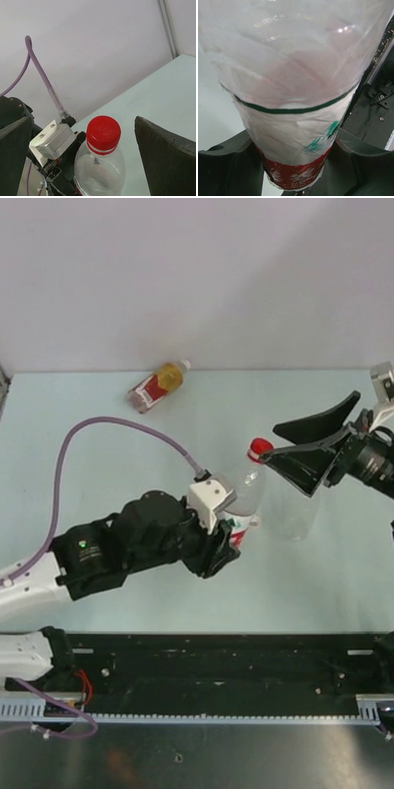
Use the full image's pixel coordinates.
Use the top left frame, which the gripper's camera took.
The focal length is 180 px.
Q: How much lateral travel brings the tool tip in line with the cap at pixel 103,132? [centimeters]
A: right by 1.9 cm
